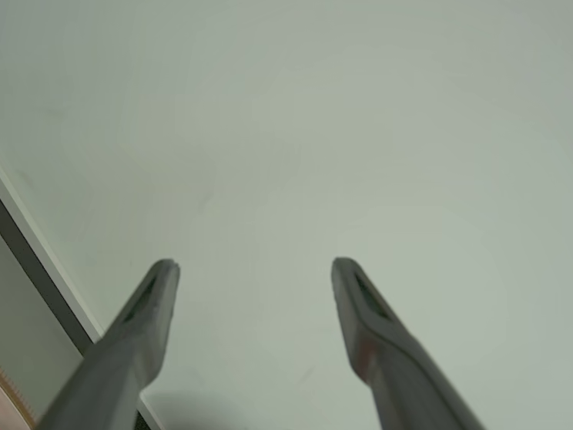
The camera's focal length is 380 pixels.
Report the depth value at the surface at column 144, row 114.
It's about 0.554 metres away.
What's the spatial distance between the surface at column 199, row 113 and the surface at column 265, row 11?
Looks like 0.164 metres.
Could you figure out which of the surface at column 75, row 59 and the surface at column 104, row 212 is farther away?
The surface at column 104, row 212 is further away.
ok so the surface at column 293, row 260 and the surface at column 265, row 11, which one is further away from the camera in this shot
The surface at column 293, row 260, it's more distant.
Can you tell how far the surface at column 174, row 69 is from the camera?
Roughly 0.534 metres from the viewpoint.
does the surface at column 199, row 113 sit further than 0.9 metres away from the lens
No.
